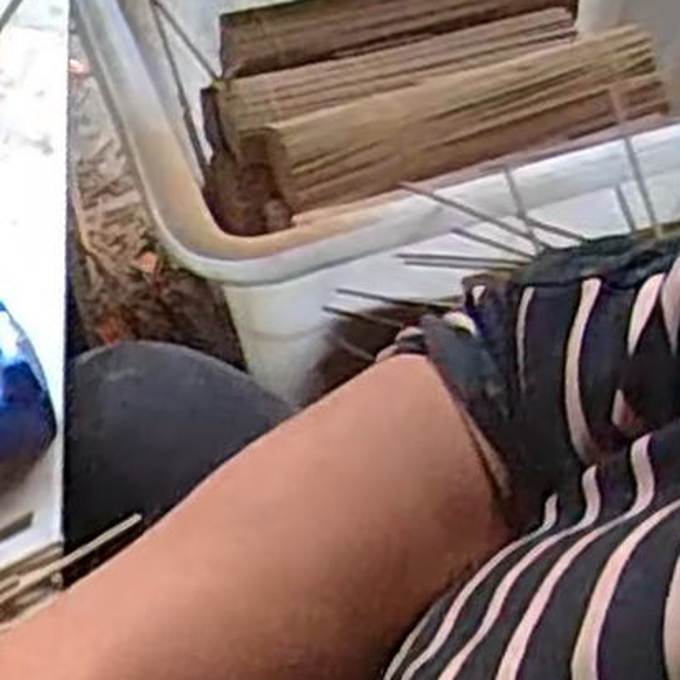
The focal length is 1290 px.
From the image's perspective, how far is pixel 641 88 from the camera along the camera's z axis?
1031mm

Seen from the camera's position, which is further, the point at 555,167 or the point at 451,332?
the point at 555,167

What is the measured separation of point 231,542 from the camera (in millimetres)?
323

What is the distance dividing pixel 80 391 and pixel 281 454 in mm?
255

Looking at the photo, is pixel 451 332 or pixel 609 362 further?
pixel 451 332

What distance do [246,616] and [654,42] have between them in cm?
83.9

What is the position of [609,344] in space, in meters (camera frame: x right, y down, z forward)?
(0.068, 0.001, 0.330)

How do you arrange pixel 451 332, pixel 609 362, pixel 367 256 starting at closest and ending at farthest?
pixel 609 362 < pixel 451 332 < pixel 367 256

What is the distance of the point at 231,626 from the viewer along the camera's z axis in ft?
1.026

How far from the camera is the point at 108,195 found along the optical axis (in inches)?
46.96

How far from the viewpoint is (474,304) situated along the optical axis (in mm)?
377

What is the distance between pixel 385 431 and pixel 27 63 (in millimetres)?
425

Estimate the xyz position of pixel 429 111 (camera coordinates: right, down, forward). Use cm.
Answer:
(6.9, -17.8, 101.0)

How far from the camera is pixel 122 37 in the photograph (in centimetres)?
91.8

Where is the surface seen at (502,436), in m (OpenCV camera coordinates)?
(0.042, 0.025, 0.340)

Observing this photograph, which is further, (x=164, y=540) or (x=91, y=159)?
(x=91, y=159)

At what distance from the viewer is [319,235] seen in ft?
2.565

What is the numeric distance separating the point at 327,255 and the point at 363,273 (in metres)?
0.066

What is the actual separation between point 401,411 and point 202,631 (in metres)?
0.081

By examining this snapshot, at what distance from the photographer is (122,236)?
45.50 inches

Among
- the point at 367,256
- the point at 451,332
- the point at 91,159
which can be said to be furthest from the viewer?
the point at 91,159

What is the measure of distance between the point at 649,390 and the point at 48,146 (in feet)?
1.399

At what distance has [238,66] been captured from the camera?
1.035 m
